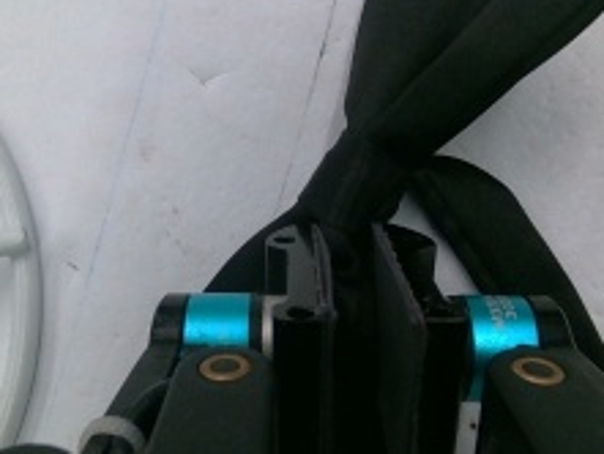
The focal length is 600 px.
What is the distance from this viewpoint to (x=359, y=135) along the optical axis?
0.098 m

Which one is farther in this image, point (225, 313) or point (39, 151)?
point (39, 151)

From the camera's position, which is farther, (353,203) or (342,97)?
(342,97)

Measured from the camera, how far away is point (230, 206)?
0.401 feet

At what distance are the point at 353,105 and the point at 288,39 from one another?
0.029m

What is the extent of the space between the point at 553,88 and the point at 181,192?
3.00 inches

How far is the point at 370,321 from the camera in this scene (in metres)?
0.087

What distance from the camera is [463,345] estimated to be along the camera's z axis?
2.83 inches

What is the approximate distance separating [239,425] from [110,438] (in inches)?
0.64

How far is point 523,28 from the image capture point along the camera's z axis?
9.1cm

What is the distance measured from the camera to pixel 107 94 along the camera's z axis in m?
0.130

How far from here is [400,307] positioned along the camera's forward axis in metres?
0.076

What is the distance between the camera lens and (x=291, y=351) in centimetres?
7.5

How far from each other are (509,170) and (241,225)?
2.07 inches

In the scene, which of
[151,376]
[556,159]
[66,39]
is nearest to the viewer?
[151,376]

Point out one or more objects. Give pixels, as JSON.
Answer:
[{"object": "black bow tie", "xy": [452, 42]}]

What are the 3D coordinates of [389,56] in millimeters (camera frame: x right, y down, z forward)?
(14, -28, 99)

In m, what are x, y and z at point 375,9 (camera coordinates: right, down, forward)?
(0.013, -0.039, 0.107)
